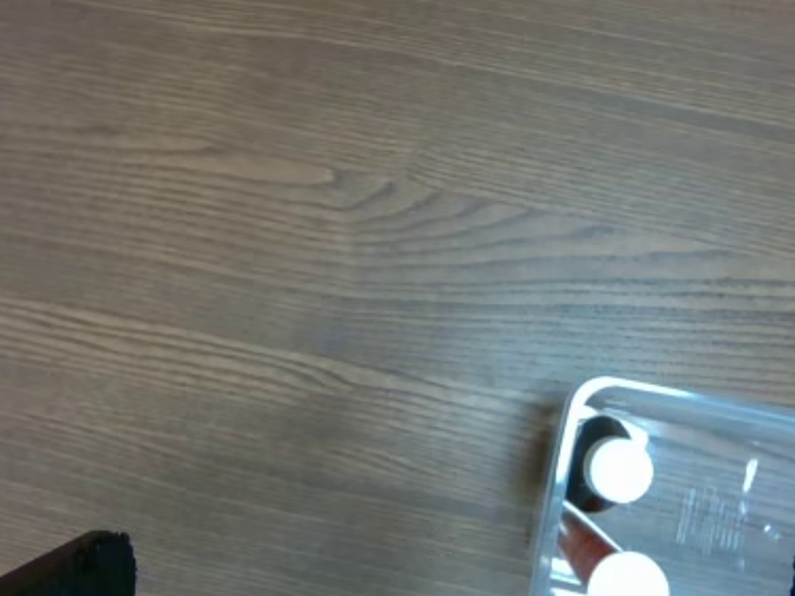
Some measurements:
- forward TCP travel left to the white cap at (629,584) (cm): 14.0
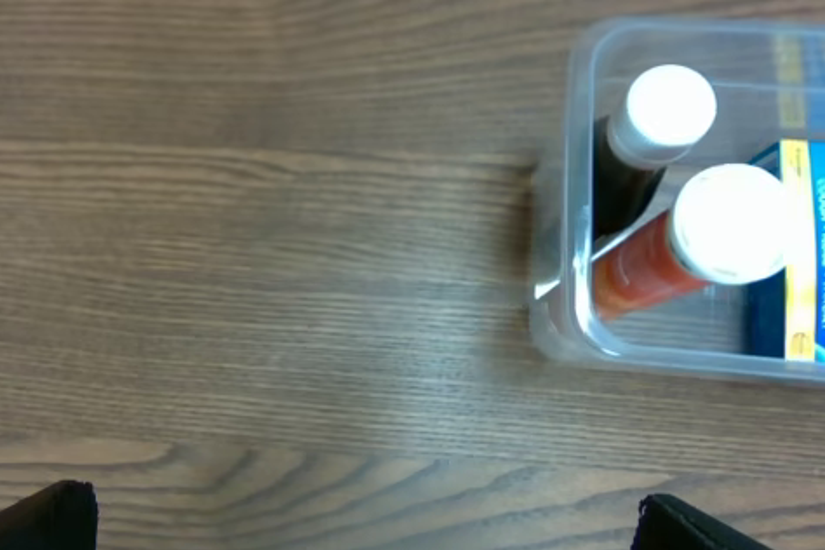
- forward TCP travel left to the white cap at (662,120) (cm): 12.5
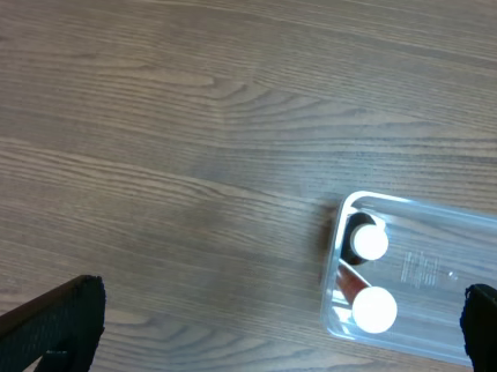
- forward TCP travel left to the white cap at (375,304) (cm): 14.0
